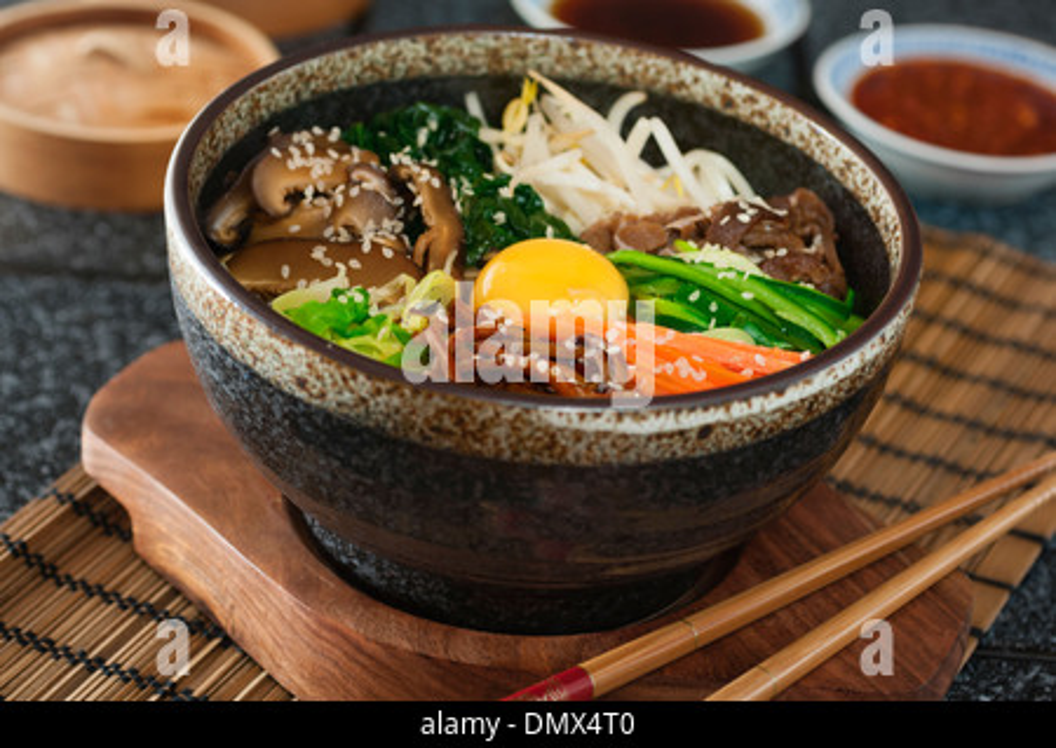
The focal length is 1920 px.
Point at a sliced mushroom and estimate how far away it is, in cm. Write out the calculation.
Position in the image: (315, 266)
Edges: (228, 266), (416, 266)
Size in the image = 416 − 228 = 188 px
True size ≈ 4.5 cm
Depth = focal length × true size ÷ size in the image = 1920 × 4.5 ÷ 188 = 46.0 cm
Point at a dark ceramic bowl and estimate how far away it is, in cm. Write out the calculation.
Position in the image: (498, 451)
Edges: (188, 338), (878, 388)
Size in the image = √((878 − 188)² + (388 − 338)²) = 692 px
True size ≈ 14.9 cm
Depth = focal length × true size ÷ size in the image = 1920 × 14.9 ÷ 692 = 41.3 cm
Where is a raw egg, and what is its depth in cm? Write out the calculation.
Position in the image: (552, 282)
Edges: (477, 277), (625, 284)
Size in the image = √((625 − 477)² + (284 − 277)²) = 148 px
True size ≈ 3.6 cm
Depth = focal length × true size ÷ size in the image = 1920 × 3.6 ÷ 148 = 46.7 cm
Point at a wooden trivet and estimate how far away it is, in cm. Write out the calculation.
Position in the image: (414, 653)
Edges: (90, 470), (949, 674)
Size in the image = √((949 − 90)² + (674 − 470)²) = 883 px
True size ≈ 21.3 cm
Depth = focal length × true size ÷ size in the image = 1920 × 21.3 ÷ 883 = 46.3 cm
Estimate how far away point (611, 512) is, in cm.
40.3
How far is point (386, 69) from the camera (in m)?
0.505
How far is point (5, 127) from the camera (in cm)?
60.0
